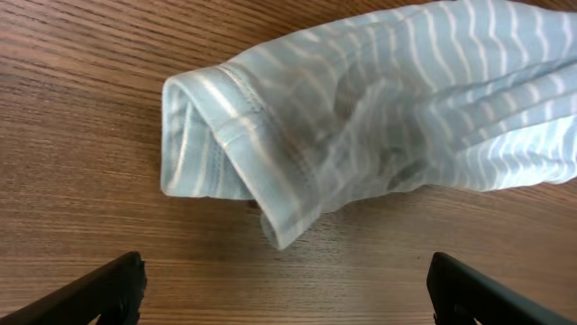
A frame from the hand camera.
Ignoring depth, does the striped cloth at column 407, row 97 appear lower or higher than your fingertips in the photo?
higher
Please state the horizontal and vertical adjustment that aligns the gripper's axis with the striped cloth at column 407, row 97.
right: 2.4 in and up: 1.5 in
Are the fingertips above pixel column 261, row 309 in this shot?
yep
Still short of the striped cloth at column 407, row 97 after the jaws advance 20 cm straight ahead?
nope
